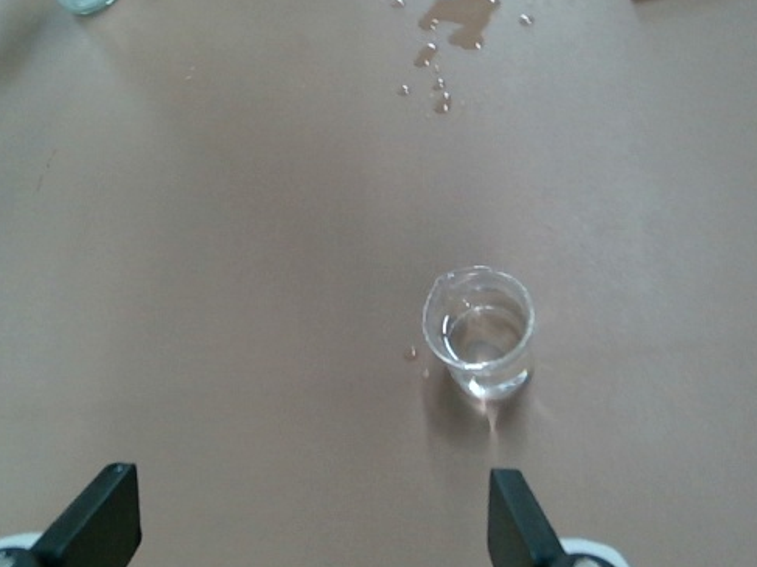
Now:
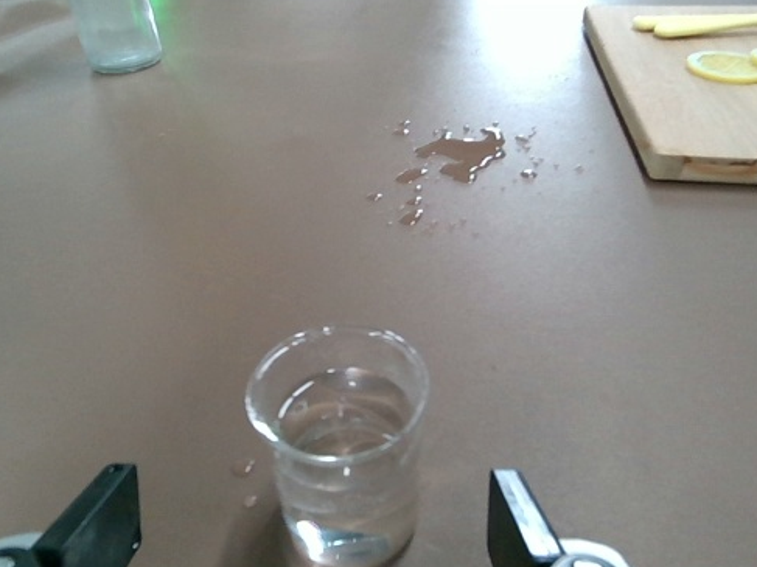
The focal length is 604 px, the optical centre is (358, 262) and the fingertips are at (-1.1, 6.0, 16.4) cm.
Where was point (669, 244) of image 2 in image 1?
[662, 64]
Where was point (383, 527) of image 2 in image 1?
[518, 372]
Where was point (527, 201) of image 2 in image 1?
[534, 53]
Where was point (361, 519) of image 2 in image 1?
[506, 375]
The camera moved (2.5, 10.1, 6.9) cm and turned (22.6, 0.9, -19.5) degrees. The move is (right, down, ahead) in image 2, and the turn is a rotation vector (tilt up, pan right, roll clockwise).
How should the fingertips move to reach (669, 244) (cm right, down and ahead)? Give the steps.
Same point in image 1: (662, 64)
Lens distortion: small
With the camera's turn undone = (662, 64) rotated by (-22.6, -0.9, 19.5) degrees = (653, 413)
Shift in y = 413 - 244 = 169 px
Pixels from centre = 413 - 262 = 151 px
Depth = (focal length * move down - pixels from centre * move ahead) / shift = (604 * 10.1 - 151 * 6.9) / 169 = (6100.4 - 1041.9) / 169 = 5058.5 / 169 = 29.9 cm
Right of the camera = (x - centre x) * depth / focal length = (669 - 358) * 29.9 / 604 = 15.4 cm
Down from the camera = (y - centre y) * depth / focal length = (244 - 262) * 29.9 / 604 = -0.9 cm
From the fingertips = (right, down, depth) - fingertips = (15.4, -0.9, 29.9) - (-1.1, 6.0, 16.4) = (16.5, -6.9, 13.5) cm
Would closing now pinch that exact spot? no
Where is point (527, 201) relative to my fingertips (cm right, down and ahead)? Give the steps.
Same point in image 1: (534, 53)
Lens distortion: small
With the camera's turn undone = (534, 53) rotated by (-22.6, -0.9, 19.5) degrees = (535, 361)
Shift in y = 361 - 201 = 160 px
Pixels from centre = 361 - 262 = 99 px
Depth = (focal length * move down - pixels from centre * move ahead) / shift = (604 * 10.1 - 99 * 6.9) / 160 = (6100.4 - 683.1) / 160 = 5417.3 / 160 = 33.9 cm
Right of the camera = (x - centre x) * depth / focal length = (527 - 358) * 33.9 / 604 = 9.5 cm
Down from the camera = (y - centre y) * depth / focal length = (201 - 262) * 33.9 / 604 = -3.4 cm
From the fingertips = (right, down, depth) - fingertips = (9.5, -3.4, 33.9) - (-1.1, 6.0, 16.4) = (10.6, -9.4, 17.5) cm
Would closing now pinch that exact spot? no
